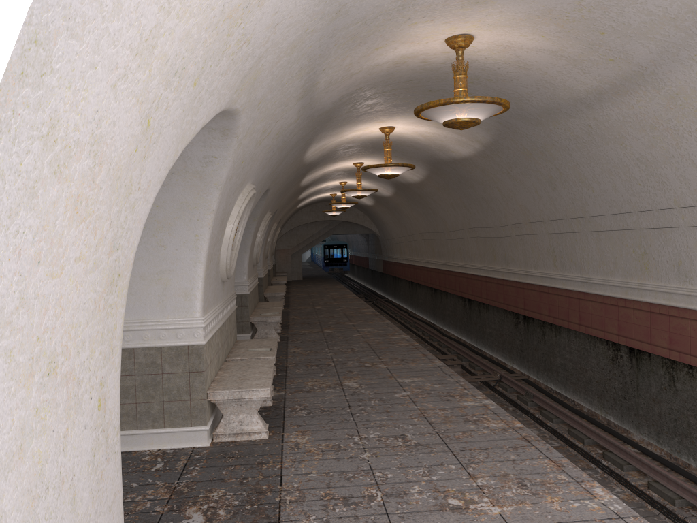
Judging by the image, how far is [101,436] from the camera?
8.86 ft

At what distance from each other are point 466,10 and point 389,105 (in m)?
3.75

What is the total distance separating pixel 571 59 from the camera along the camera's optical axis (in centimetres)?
645

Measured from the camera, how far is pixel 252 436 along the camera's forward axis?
590 centimetres

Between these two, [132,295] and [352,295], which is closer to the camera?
[132,295]

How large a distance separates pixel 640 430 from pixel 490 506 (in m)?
5.34

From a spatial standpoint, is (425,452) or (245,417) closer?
(425,452)

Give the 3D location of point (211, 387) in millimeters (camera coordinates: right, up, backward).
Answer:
(-1362, -1247, -5992)

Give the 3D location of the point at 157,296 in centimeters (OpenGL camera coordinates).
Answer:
(-180, -33, -569)

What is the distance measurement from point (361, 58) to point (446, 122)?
1.10 metres

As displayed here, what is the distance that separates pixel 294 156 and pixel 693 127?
574 cm

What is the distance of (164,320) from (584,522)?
12.7 feet

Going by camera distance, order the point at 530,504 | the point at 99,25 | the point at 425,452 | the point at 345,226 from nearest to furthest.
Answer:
1. the point at 99,25
2. the point at 530,504
3. the point at 425,452
4. the point at 345,226

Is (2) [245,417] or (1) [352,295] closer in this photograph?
(2) [245,417]

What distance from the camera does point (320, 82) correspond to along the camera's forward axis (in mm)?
6133

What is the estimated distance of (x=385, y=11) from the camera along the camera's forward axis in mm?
5010

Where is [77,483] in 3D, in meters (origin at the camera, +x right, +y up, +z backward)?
(-1.08, -0.88, -2.40)

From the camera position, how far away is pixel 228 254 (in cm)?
689

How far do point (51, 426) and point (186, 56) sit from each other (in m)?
1.61

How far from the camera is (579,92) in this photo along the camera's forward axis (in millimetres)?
7099

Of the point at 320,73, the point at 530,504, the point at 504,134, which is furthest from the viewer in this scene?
the point at 504,134

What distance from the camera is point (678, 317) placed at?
24.4 feet

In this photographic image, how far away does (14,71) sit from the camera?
56.4 inches
